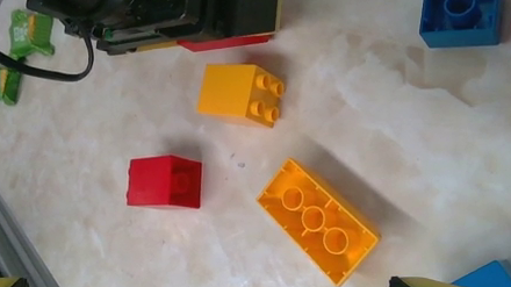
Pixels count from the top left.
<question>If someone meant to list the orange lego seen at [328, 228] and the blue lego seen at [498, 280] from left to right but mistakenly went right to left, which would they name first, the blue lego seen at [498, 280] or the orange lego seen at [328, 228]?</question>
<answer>The blue lego.</answer>
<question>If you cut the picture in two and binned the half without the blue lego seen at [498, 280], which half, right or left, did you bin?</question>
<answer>Left.</answer>
